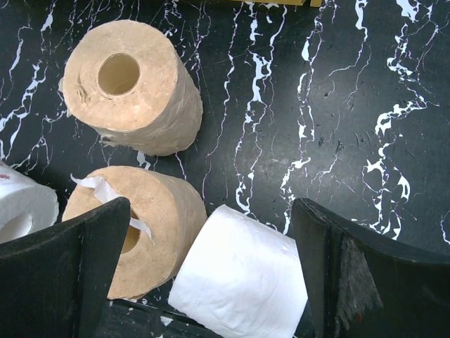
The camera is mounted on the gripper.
Q1. Shifting my gaze from the loose-sheet roll @ 240,283 to the tan roll @ 107,87 in this shot, do my eyes move left or right?
(1) left
(2) right
A1. (1)

Q2. Suppose the picture is shown in a mirror. Does the tan roll @ 107,87 then appear on the right?
(1) no
(2) yes
A2. (2)

